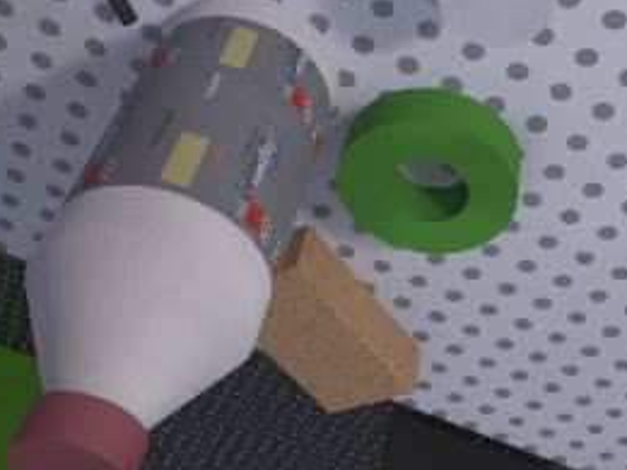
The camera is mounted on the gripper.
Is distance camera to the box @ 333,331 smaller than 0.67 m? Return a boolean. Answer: true
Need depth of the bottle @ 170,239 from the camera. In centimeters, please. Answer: 24.8 cm
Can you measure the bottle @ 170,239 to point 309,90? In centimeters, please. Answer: 8.7 cm
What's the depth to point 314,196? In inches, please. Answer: 15.3 in
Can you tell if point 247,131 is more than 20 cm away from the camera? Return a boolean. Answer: true
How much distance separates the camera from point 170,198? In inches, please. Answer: 10.1 in
